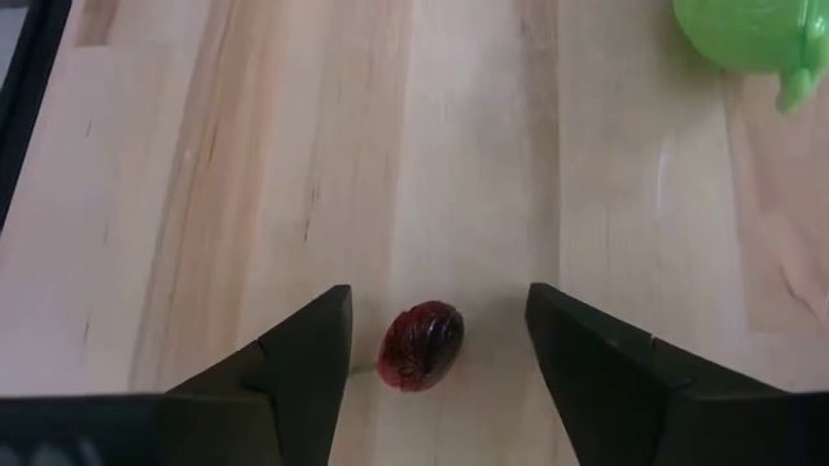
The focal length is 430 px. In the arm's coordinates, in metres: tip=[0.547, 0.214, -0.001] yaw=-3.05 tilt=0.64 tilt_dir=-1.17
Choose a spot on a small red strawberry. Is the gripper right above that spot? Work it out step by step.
Small red strawberry: at (421, 346)
Spot straight below the gripper: (452, 304)
Offset right in the image ~ -0.004 m
Offset up in the image ~ -0.011 m
Image right, in the arm's axes = (cos(yaw), sin(yaw)) = (cos(-3.05), sin(-3.05)) = (-0.996, -0.091)
Image up, in the arm's axes = (-sin(yaw), cos(yaw)) = (0.091, -0.996)
Move = offset right * image right + offset up * image up = -0.004 * (-0.996, -0.091) + (-0.011) * (0.091, -0.996) = (0.003, 0.011) m
Target = tip + move = (0.547, 0.214) + (0.003, 0.011) = (0.550, 0.225) m
Length of the move = sqrt(0.003**2 + 0.011**2) = 0.011 m
Lined up (within 0.02 m)? 0.011 < 0.02, so yes
